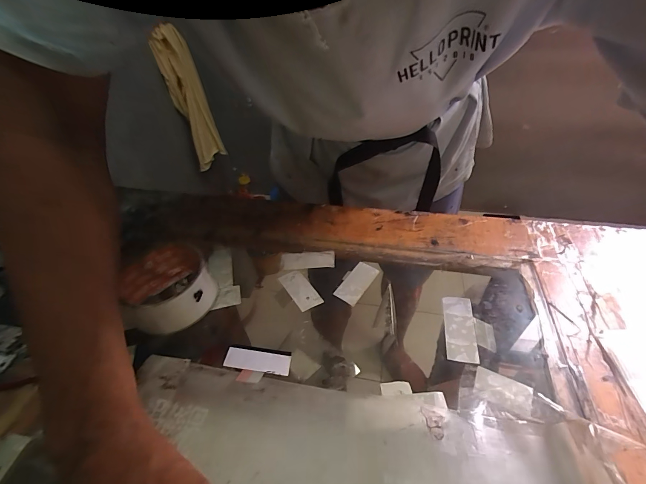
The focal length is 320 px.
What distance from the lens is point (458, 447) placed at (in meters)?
0.227

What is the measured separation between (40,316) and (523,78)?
1629 mm

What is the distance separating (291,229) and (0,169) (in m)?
0.273

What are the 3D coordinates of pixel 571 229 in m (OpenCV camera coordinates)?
(0.296, -0.015, 0.386)

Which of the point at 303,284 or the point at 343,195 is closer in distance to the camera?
the point at 303,284

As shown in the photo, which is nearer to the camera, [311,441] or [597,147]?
[311,441]

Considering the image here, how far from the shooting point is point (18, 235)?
233 mm

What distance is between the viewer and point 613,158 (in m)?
1.165

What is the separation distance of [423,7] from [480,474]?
11.89 inches

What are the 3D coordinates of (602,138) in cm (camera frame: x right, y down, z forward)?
(102.0, -37.8, 118.0)

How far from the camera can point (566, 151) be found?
1263 mm

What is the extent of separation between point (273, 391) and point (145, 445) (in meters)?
0.095

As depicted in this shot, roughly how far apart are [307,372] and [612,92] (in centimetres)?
147.9

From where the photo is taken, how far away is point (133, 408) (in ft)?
0.726

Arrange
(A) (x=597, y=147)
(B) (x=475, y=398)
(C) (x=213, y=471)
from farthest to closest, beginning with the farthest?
(A) (x=597, y=147) → (B) (x=475, y=398) → (C) (x=213, y=471)

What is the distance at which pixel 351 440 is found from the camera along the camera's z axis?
9.34 inches

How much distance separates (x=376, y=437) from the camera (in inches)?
9.29

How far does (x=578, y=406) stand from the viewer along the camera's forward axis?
24.9cm

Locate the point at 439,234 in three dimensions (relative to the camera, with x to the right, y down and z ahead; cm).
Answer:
(14.4, -0.9, 40.0)

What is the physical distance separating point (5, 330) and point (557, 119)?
1656 millimetres

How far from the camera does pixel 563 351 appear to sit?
0.924ft

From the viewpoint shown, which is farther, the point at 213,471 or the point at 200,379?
the point at 200,379

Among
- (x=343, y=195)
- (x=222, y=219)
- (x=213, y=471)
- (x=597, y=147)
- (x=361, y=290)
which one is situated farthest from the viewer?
(x=597, y=147)
